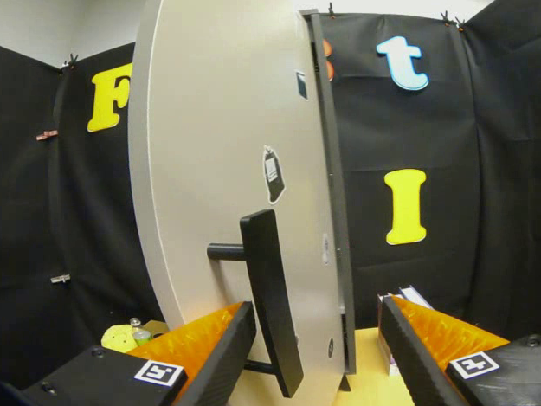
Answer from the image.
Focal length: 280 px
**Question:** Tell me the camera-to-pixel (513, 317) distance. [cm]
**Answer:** 63.0 cm

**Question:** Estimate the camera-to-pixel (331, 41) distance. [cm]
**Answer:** 82.8 cm

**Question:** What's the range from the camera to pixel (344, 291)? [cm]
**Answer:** 43.8 cm

